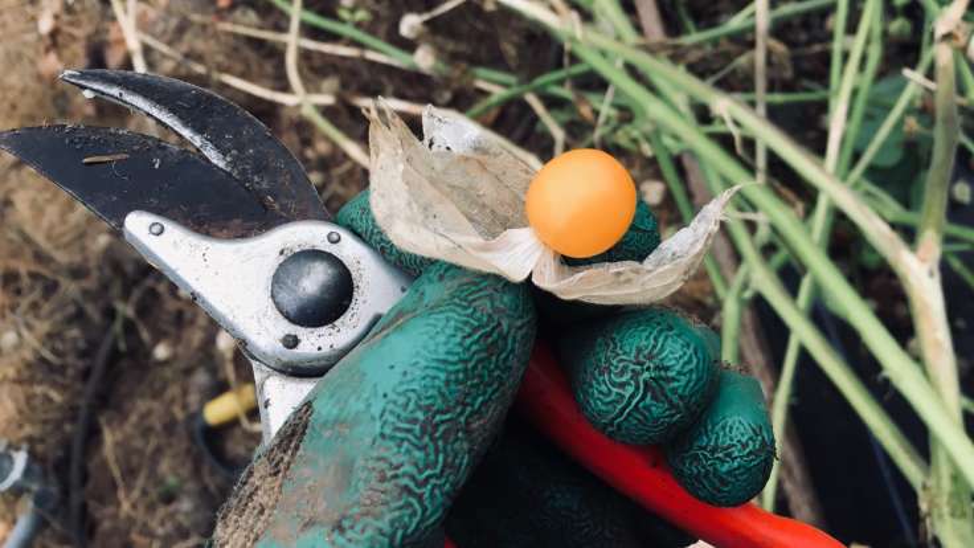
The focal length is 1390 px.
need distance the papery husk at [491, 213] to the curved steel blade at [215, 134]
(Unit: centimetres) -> 6.7
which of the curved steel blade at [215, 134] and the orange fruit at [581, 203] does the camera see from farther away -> curved steel blade
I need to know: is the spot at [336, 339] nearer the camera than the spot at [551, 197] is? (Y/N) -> N.
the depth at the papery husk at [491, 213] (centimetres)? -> 23.4
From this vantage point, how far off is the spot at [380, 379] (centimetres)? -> 21.9
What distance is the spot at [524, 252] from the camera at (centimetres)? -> 22.4
